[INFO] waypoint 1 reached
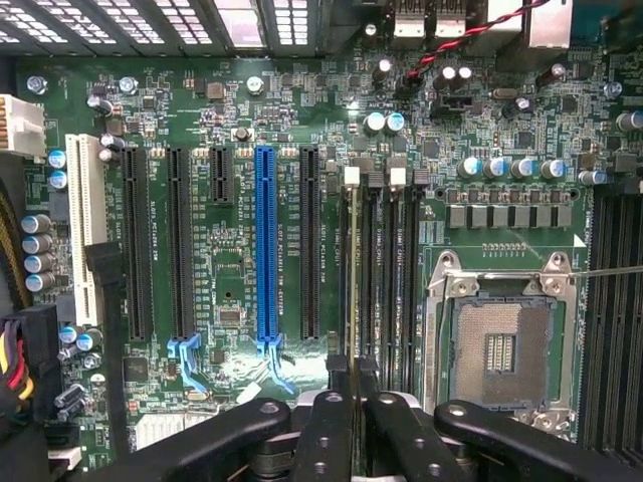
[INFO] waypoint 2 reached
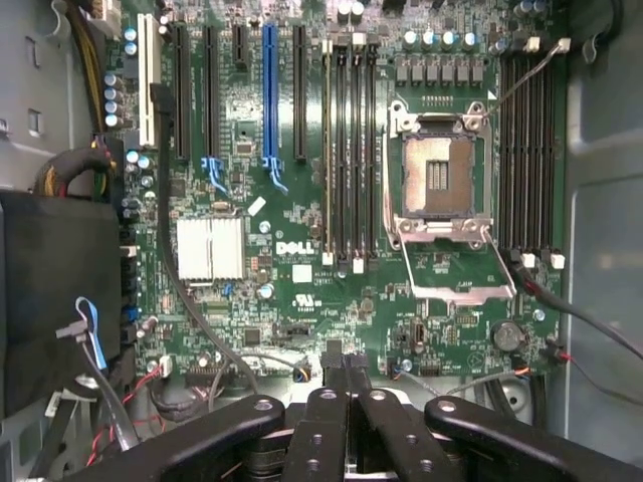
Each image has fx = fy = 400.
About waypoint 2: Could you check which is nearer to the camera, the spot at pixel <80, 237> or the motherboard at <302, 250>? spot at pixel <80, 237>
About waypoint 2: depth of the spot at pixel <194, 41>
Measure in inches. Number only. 10.7
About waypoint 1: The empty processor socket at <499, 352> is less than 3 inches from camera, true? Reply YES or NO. NO
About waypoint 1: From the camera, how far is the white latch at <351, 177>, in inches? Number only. 6.7
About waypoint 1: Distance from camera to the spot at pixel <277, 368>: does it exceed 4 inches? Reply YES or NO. YES
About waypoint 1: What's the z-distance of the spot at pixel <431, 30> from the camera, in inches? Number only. 6.8
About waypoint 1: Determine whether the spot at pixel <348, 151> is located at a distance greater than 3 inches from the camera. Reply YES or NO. YES
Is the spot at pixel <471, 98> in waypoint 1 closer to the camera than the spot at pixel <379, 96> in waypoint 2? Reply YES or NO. YES
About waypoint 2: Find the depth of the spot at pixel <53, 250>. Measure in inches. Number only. 7.6
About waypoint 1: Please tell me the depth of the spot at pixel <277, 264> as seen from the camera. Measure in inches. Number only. 7.5
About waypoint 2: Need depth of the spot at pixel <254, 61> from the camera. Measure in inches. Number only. 10.8
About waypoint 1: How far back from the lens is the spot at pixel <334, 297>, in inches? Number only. 7.7
